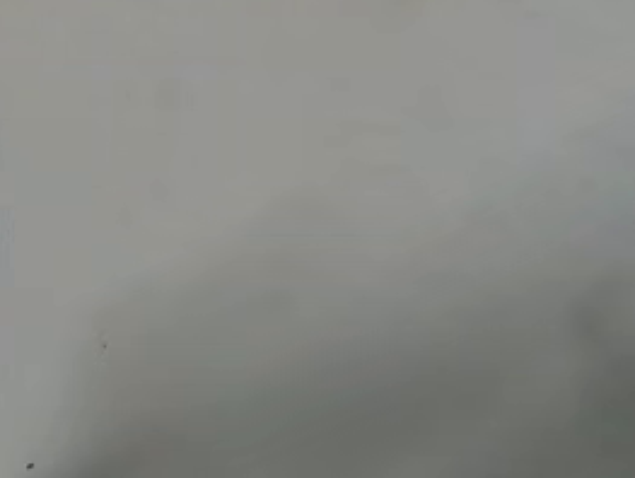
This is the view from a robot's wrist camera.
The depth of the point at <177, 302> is 13.6 cm.
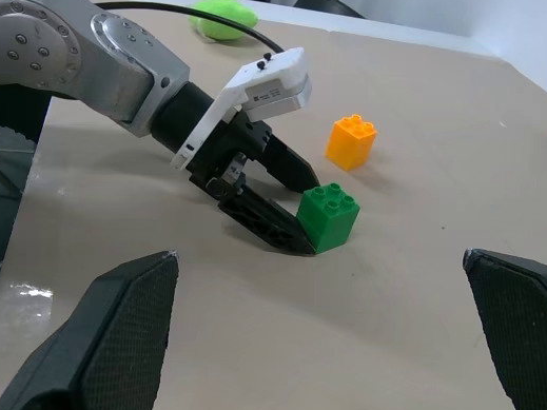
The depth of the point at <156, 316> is 8.4 cm.
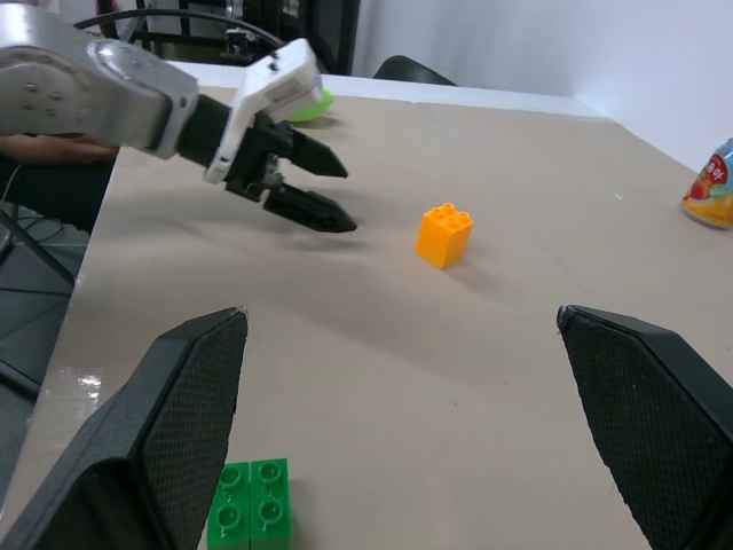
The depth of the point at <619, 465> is 7.9 cm.
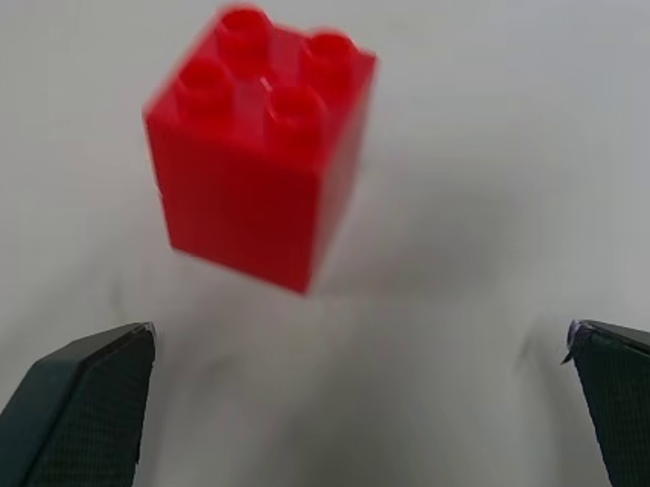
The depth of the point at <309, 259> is 10.3 cm.
